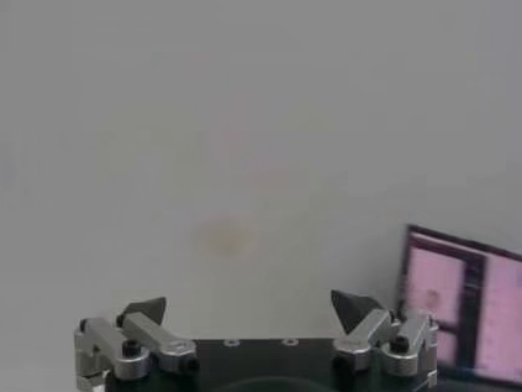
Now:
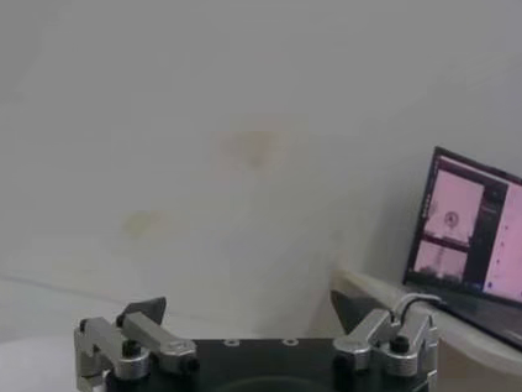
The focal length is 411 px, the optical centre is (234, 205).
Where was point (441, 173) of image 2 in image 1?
[416, 251]
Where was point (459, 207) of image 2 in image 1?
[439, 285]
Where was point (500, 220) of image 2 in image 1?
[483, 296]
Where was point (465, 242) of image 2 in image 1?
[451, 323]
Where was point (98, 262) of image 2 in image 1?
[55, 371]
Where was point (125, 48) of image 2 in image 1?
[81, 146]
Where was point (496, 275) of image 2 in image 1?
[488, 356]
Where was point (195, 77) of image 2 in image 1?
[154, 169]
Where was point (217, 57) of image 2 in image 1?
[176, 148]
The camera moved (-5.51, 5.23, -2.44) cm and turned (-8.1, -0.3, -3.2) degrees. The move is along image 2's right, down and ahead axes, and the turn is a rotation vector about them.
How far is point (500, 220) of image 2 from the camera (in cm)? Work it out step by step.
In image 1: (483, 296)
Lens distortion: small
With the camera's turn undone = (483, 296) rotated by (8.1, 0.3, 3.2) degrees = (476, 250)
Disparity in y = 250 − 220 = 30 px
Pixels from centre = 250 − 205 = 45 px
Depth = (focal length × move down − pixels from centre × move ahead) / disparity = (411 × 5.23 − 45 × (-2.44)) / 30 = (2149.53 − (-109.8)) / 30 = 2259.33 / 30 = 75.3 cm
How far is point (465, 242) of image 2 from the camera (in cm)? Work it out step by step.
In image 1: (451, 323)
Lens distortion: small
With the camera's turn undone = (451, 323) rotated by (8.1, 0.3, 3.2) degrees = (442, 274)
Disparity in y = 274 − 242 = 32 px
Pixels from centre = 274 − 205 = 69 px
Depth = (focal length × move down − pixels from centre × move ahead) / disparity = (411 × 5.23 − 69 × (-2.44)) / 32 = (2149.53 − (-168.36)) / 32 = 2317.89 / 32 = 72.4 cm
